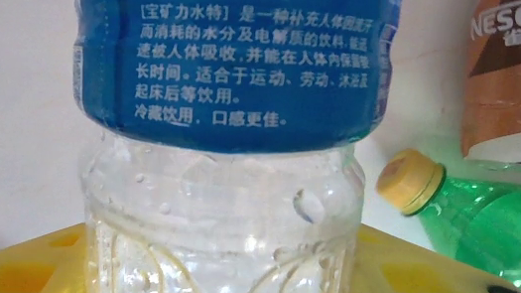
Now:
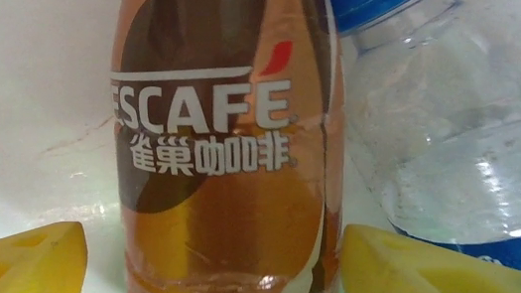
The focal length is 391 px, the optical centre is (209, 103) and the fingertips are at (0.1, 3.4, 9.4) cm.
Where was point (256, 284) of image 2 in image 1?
out of view
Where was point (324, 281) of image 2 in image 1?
out of view
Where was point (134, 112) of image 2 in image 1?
[510, 20]
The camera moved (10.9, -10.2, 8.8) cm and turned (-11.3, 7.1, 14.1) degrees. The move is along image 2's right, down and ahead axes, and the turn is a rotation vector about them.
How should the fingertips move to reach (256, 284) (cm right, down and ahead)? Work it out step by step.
Same point in image 1: out of view, so can't triangulate
Estimated depth ≈ 7.7 cm
Right of the camera = (x − centre x) × depth ÷ focal length = (256 − 209) × 7.7 ÷ 391 = 0.9 cm
Down from the camera = (y − centre y) × depth ÷ focal length = (284 − 103) × 7.7 ÷ 391 = 3.6 cm
Offset = (right, down, depth) − fingertips = (0.9, 3.6, 7.7) − (0.1, 3.4, 9.4) = (0.8, 0.2, -1.7) cm
Between the fingers? yes
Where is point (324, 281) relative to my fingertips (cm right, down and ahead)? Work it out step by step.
Same point in image 1: out of view, so can't triangulate
Estimated depth ≈ 8.4 cm
Right of the camera = (x − centre x) × depth ÷ focal length = (324 − 209) × 8.4 ÷ 391 = 2.5 cm
Down from the camera = (y − centre y) × depth ÷ focal length = (281 − 103) × 8.4 ÷ 391 = 3.8 cm
Offset = (right, down, depth) − fingertips = (2.5, 3.8, 8.4) − (0.1, 3.4, 9.4) = (2.4, 0.4, -1.0) cm
Between the fingers? maybe
